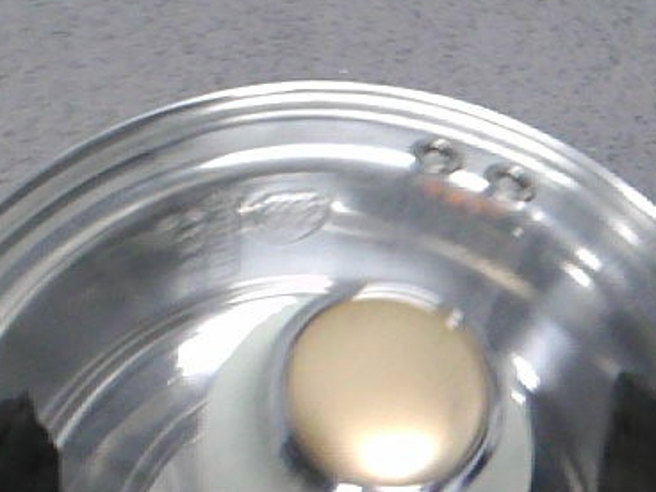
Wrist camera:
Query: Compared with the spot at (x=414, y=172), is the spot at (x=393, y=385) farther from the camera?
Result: No.
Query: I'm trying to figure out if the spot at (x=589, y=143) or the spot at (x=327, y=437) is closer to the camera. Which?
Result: spot at (x=327, y=437)
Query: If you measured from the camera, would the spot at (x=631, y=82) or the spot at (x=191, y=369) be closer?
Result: spot at (x=191, y=369)
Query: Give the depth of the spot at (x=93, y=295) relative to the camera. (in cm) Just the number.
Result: 26.1
